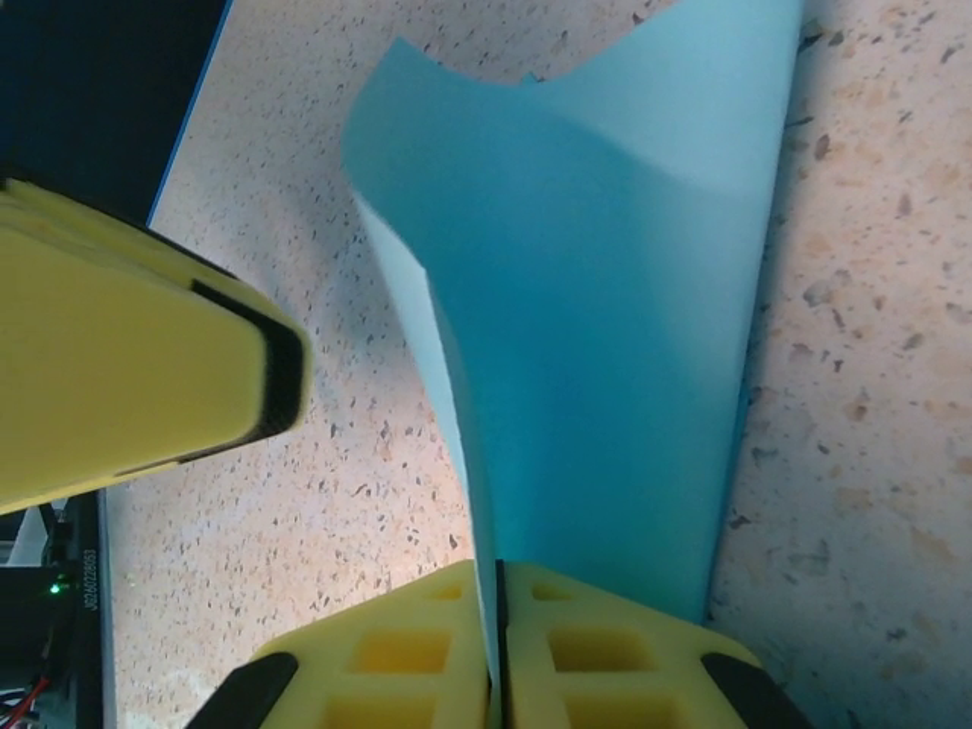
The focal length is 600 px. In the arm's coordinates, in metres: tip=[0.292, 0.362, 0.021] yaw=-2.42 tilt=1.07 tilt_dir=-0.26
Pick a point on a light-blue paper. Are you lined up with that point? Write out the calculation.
Light-blue paper: at (565, 227)
Spot straight below the gripper: (545, 591)
Gap right in the image ≈ 0.011 m
Gap up in the image ≈ 0.066 m
Image right, in the arm's axes = (cos(yaw), sin(yaw)) = (cos(-2.42), sin(-2.42)) = (-0.751, -0.661)
Image up, in the arm's axes = (-sin(yaw), cos(yaw)) = (0.661, -0.751)
Move = gap right · image right + gap up · image up = 0.011 · (-0.751, -0.661) + 0.066 · (0.661, -0.751) = (0.035, -0.057) m
Target = tip + move = (0.292, 0.362) + (0.035, -0.057) = (0.327, 0.305) m
Distance to move = √(0.035² + (-0.057)²) = 0.067 m
Lined up (within 0.02 m)? 0.067 ≥ 0.02, so no
